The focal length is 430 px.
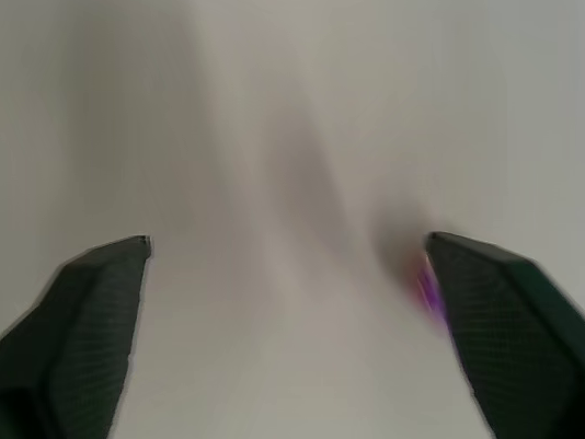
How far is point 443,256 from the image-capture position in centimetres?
9.6

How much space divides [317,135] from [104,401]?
0.108 m

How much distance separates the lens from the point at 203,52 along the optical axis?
0.150 m

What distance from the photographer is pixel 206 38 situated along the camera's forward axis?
0.151 m

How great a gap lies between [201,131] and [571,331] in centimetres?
11.7

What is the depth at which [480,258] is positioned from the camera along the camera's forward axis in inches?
3.19

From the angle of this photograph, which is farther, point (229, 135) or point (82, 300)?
point (229, 135)

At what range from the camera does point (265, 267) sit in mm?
135

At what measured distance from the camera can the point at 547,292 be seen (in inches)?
2.72

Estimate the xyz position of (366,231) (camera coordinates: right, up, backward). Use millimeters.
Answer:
(24, -4, -144)

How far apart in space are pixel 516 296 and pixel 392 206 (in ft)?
0.257

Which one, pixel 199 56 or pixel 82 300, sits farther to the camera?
pixel 199 56

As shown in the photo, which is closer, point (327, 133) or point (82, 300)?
point (82, 300)

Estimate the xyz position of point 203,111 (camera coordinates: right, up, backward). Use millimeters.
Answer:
(-31, 37, -146)

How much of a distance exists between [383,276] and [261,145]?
0.059 meters

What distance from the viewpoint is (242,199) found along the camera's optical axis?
0.141 m

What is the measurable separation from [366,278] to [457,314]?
4.9cm

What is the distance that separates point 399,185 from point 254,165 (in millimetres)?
50

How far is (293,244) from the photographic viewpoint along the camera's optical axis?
0.458 ft

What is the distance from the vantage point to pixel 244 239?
137mm

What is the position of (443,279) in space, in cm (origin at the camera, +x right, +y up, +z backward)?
(3.3, -1.3, -9.7)
